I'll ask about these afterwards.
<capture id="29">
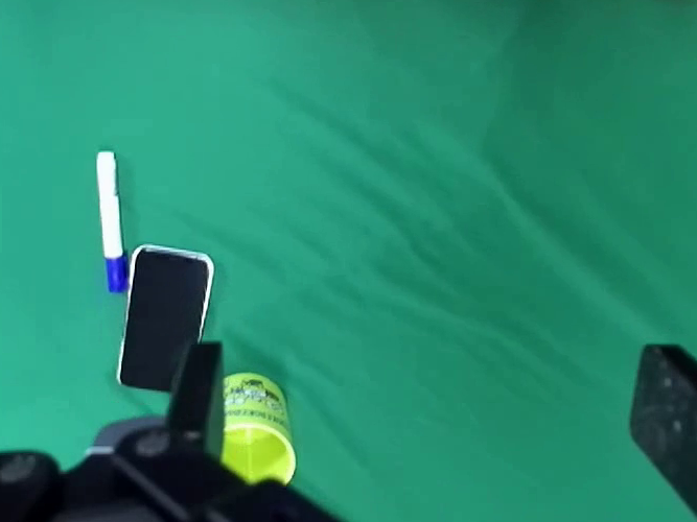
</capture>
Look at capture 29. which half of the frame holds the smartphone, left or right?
Left

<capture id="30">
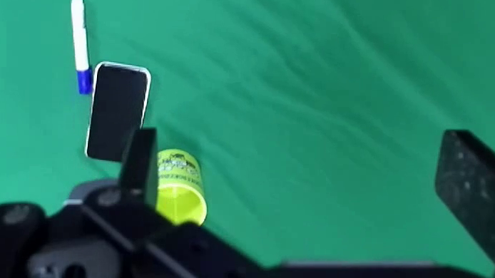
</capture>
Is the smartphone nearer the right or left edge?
Left

